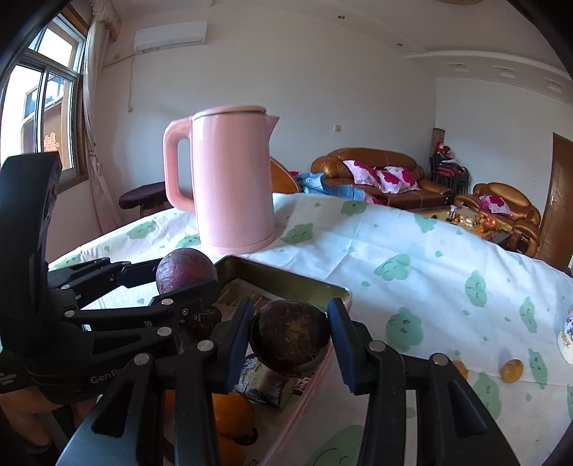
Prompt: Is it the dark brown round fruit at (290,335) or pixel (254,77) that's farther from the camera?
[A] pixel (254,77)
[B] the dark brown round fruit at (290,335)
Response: A

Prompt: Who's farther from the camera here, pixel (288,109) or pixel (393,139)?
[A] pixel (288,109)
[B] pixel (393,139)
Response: B

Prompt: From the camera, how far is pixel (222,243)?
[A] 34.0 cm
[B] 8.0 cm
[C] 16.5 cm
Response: A

